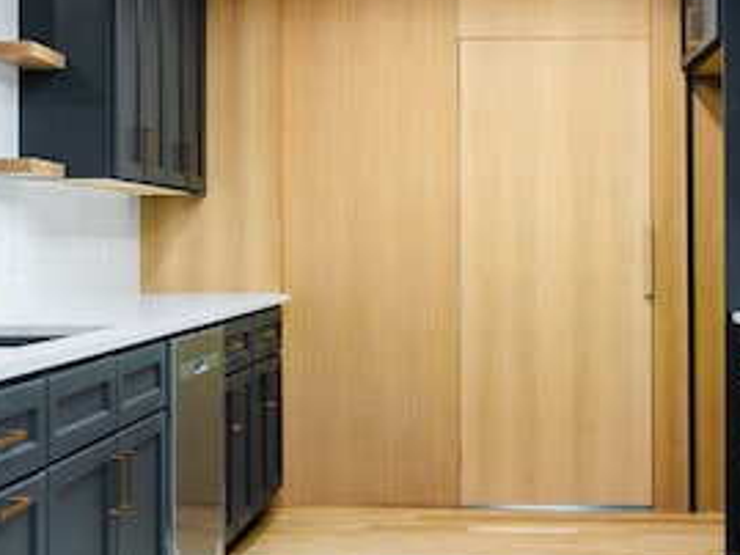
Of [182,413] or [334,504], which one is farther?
[334,504]

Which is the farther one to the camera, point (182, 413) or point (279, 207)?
point (279, 207)

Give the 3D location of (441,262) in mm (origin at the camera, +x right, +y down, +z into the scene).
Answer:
(326, -70, 4439)

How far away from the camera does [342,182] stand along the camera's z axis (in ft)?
14.7

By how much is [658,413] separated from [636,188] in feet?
3.27

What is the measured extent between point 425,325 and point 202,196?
1.14 m

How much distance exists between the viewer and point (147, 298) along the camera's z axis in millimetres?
4178

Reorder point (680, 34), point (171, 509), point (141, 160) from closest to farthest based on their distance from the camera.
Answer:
point (171, 509) < point (141, 160) < point (680, 34)

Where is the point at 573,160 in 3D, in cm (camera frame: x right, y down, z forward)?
(91, -52, 434)

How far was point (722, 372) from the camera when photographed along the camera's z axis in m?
4.12

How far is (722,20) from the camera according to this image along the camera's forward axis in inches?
140

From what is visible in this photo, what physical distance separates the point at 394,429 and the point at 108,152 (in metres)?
1.85

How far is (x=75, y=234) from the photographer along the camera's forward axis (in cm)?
382

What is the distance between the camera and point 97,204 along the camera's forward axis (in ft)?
13.3

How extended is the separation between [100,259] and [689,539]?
102 inches

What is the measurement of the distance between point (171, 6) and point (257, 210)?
0.96 metres

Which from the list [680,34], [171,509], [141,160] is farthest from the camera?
[680,34]

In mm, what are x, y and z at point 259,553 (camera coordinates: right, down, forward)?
(-408, 1048, 3893)

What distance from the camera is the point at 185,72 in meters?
4.14

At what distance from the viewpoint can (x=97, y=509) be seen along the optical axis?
2.52m

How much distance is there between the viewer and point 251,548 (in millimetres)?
3966

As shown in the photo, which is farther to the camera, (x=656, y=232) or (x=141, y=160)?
(x=656, y=232)

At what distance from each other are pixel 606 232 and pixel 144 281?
206 centimetres
